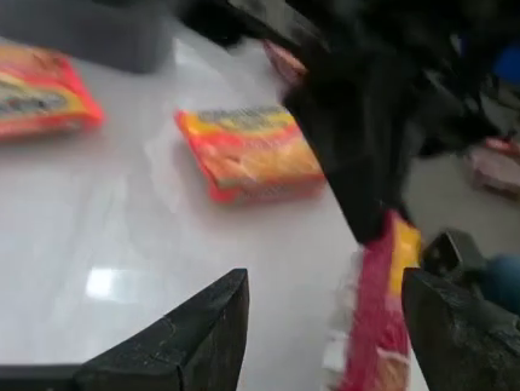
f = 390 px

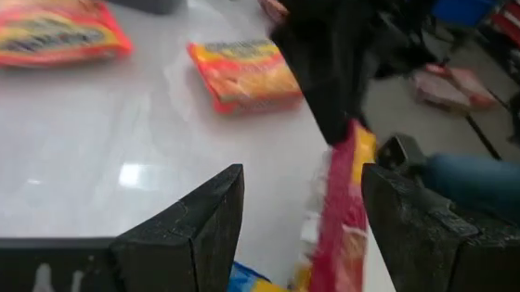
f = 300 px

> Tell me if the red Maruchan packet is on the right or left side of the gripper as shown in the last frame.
left
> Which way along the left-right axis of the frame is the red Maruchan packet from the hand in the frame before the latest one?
left
